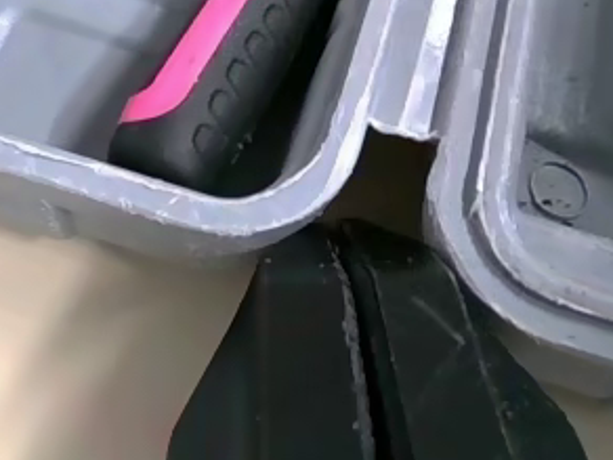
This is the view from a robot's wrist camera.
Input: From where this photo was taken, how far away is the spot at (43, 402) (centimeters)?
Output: I'd estimate 9.6 centimeters.
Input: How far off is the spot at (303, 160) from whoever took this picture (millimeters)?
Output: Around 81 millimeters.
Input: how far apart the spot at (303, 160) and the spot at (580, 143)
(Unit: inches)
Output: Roughly 1.7 inches.
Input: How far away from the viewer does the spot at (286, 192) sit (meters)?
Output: It's about 0.079 meters away.
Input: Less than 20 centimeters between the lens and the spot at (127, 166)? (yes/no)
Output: yes
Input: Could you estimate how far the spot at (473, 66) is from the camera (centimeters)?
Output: About 8.5 centimeters from the camera.
